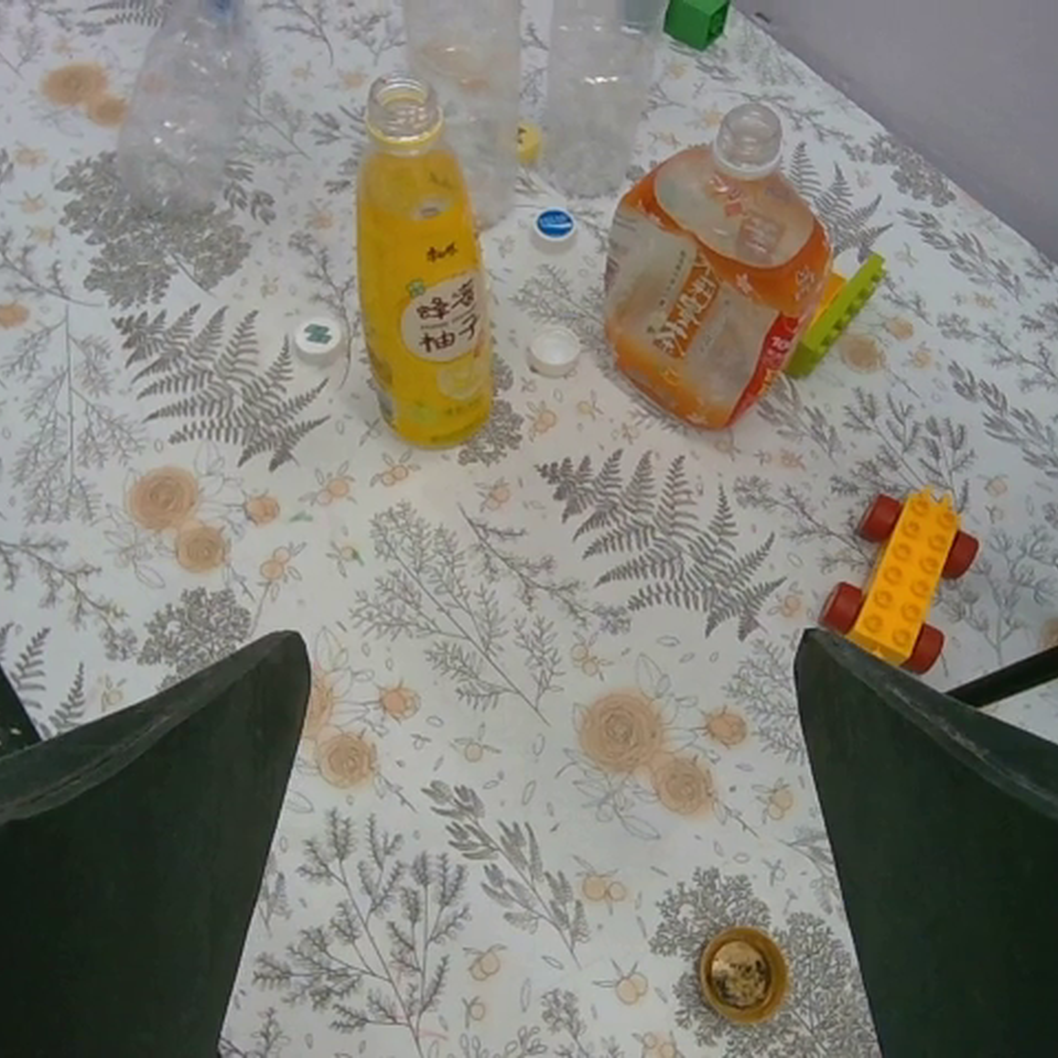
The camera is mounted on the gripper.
(1) Would a ruler show the bottle located at 424,296 as wider than 3 cm? Return a boolean.
Solution: True
(2) Please report the distance between the lens and the dull yellowish cap located at 743,970.
Solution: About 40.7 cm.
(3) What's the z-distance of the bottle located at 424,296 from the camera?
Solution: About 40.1 cm.
